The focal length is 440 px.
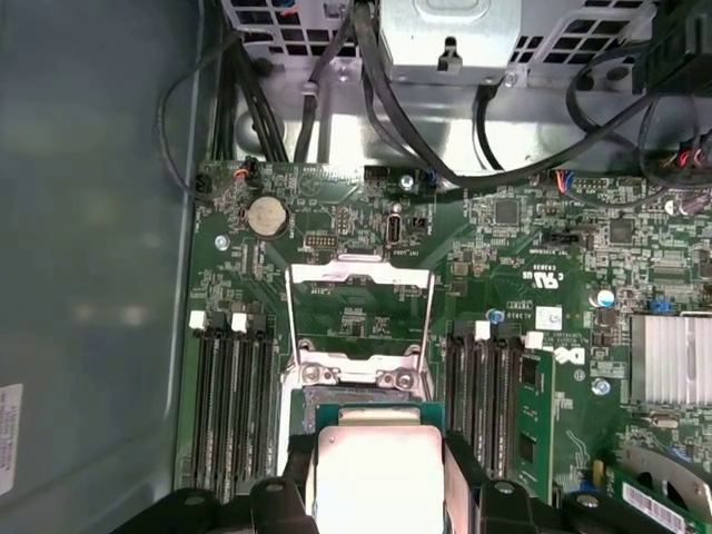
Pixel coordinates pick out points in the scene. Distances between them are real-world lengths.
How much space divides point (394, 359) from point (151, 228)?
12.7 centimetres

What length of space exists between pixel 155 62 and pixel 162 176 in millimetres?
48

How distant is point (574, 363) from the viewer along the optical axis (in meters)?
0.218

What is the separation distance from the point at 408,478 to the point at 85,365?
0.118 meters

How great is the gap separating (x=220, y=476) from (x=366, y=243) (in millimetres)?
137

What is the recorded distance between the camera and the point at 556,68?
240mm

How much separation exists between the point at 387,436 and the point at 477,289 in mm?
103

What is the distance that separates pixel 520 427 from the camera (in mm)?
206

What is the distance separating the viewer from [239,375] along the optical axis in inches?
8.69

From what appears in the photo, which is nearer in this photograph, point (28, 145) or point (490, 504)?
point (490, 504)

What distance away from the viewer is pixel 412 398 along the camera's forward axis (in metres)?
0.215

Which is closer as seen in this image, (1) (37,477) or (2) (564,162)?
(1) (37,477)

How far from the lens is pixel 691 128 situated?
0.726 feet

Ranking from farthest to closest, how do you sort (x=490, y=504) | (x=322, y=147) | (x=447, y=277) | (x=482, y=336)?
(x=322, y=147) > (x=447, y=277) > (x=482, y=336) > (x=490, y=504)

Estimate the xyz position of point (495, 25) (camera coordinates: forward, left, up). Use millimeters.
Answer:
(150, -49, 84)

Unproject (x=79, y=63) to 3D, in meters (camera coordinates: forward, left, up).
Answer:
(0.142, 0.089, 0.067)

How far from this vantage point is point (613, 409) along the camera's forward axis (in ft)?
0.707

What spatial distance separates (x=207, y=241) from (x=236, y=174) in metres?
0.042

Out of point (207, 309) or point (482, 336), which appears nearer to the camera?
point (482, 336)

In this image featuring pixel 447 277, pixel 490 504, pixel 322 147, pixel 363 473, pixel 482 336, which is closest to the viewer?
pixel 490 504

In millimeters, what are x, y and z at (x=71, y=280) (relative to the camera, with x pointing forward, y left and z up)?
(144, 93, -3)

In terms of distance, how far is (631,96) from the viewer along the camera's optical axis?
0.802 ft

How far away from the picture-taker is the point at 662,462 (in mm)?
170
